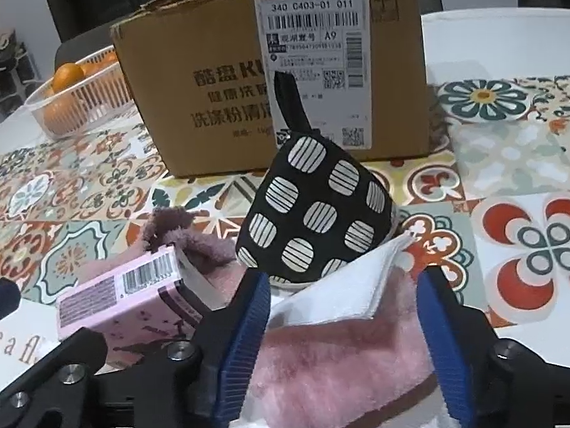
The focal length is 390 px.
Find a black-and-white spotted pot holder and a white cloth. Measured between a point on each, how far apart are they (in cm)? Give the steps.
Black-and-white spotted pot holder: at (318, 219), depth ~ 20.4 cm
White cloth: at (337, 294), depth ~ 12.9 cm
Difference across the image ~ 2.1 cm
Depth difference = 20.4 - 12.9 = 7.5 cm
Distance = sqrt(difference across the image**2 + depth difference**2) = sqrt(2.1**2 + 7.5**2) = 7.8 cm
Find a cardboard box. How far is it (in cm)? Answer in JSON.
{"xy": [201, 35], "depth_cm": 24.4}
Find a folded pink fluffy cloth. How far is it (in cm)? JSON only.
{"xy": [337, 370], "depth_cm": 12.6}
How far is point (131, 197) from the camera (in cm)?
32.1
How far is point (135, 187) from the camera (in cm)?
33.7
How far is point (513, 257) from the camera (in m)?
0.205
